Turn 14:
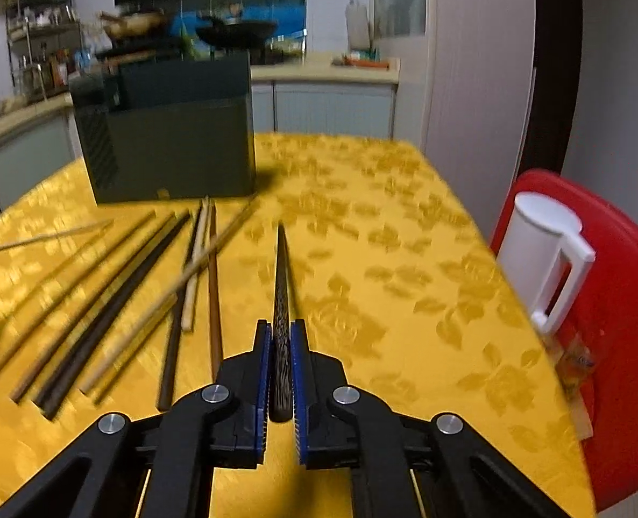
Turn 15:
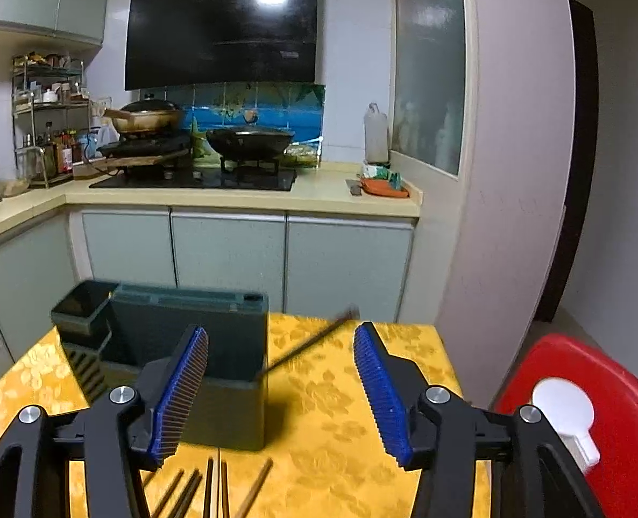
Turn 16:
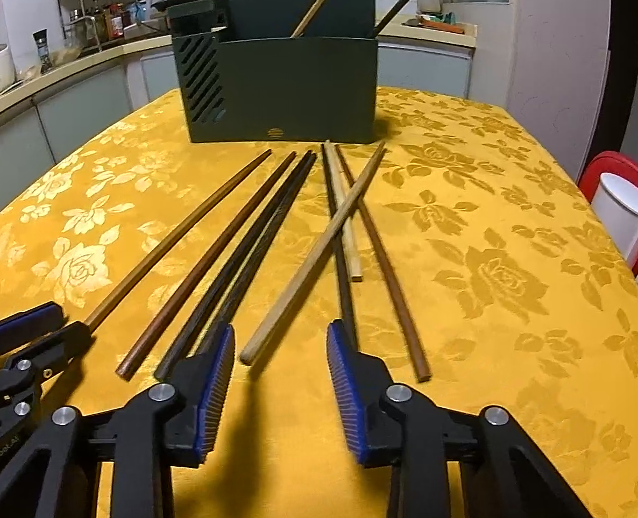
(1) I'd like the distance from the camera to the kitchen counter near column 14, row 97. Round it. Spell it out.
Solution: Forty-nine centimetres.
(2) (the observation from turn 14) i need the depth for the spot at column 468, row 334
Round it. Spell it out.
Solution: Twenty-two centimetres.
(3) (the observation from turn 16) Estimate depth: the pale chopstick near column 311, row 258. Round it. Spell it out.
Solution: Nineteen centimetres.
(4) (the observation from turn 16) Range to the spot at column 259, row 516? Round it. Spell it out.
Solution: Ten centimetres.
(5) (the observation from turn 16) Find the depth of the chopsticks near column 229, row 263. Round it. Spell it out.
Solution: Nineteen centimetres.
